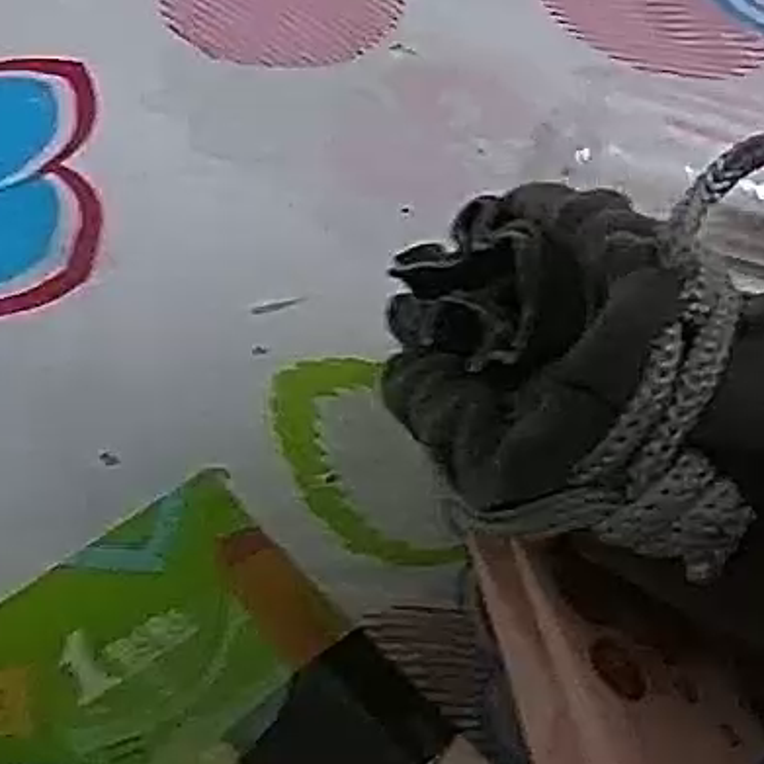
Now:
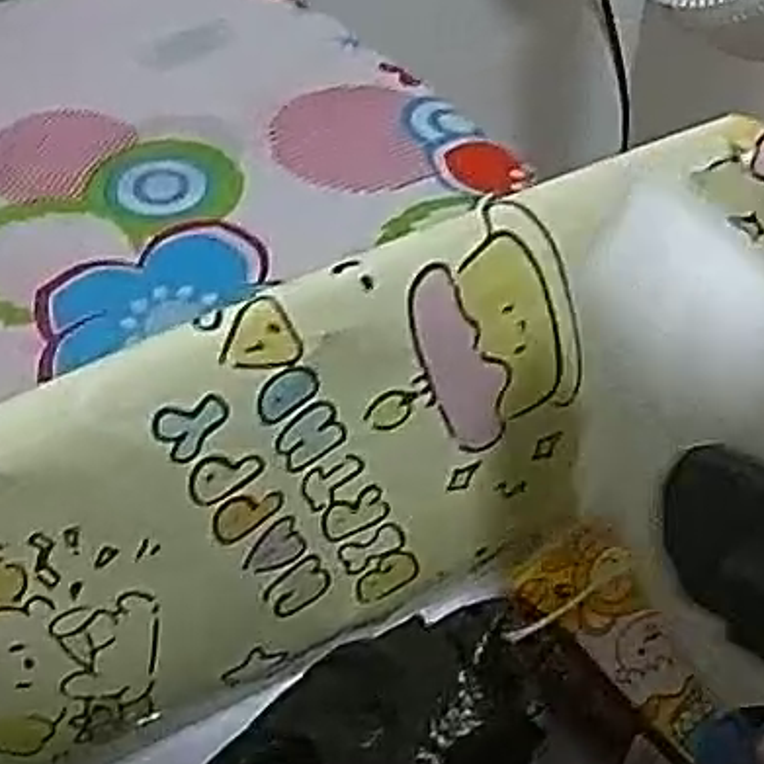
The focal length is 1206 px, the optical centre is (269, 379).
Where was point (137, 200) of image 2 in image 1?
out of view
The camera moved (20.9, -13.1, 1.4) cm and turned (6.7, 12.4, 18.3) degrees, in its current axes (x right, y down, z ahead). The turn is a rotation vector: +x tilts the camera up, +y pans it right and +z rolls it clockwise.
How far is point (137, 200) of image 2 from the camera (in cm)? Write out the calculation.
Same point in image 1: out of view, so can't triangulate
Depth by eye: about 36.5 cm
